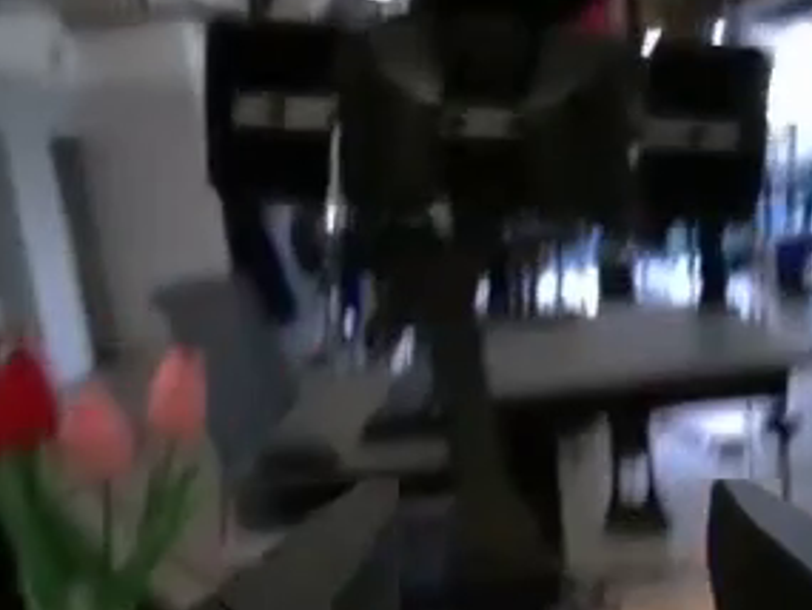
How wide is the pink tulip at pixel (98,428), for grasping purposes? 3.2 centimeters
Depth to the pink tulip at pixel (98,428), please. 45.9 centimeters
